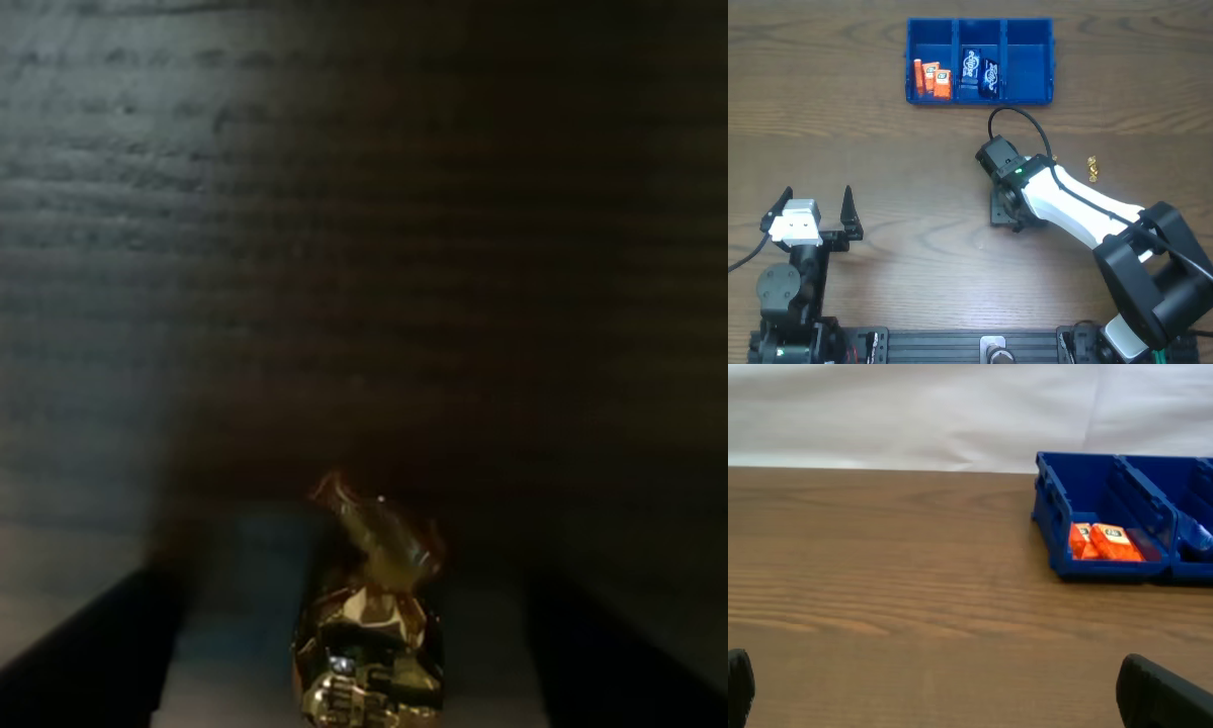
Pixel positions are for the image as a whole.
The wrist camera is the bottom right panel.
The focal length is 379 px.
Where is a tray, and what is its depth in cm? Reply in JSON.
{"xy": [1110, 483], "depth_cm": 45.6}
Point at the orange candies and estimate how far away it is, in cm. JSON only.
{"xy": [1099, 541], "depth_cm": 38.4}
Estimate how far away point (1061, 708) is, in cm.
26.3
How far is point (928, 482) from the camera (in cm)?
57.4
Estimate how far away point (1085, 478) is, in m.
0.470
